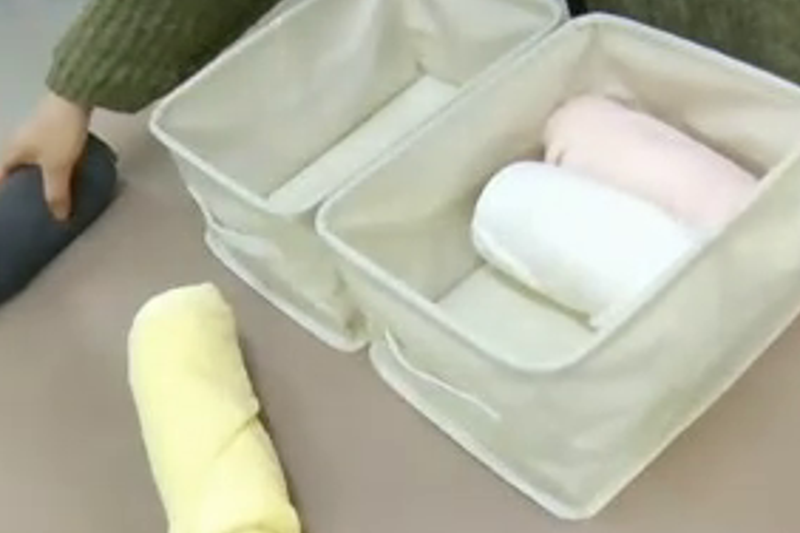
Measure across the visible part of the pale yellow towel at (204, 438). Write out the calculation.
Real size ≈ 7.8 cm
Edge pixels: (147, 457), (258, 421)
Apparent size = √((258 − 147)² + (457 − 421)²) = 117 px
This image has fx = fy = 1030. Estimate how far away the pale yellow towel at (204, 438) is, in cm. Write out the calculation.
Distance = focal length × real size ÷ apparent size = 1030 × 7.8 ÷ 117 = 68.7 cm
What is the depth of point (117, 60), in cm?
83.4
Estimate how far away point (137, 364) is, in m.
0.740
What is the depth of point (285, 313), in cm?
81.5
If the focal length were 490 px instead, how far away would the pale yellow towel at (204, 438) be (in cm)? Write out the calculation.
Distance = focal length × real size ÷ apparent size = 490 × 7.8 ÷ 117 = 32.7 cm
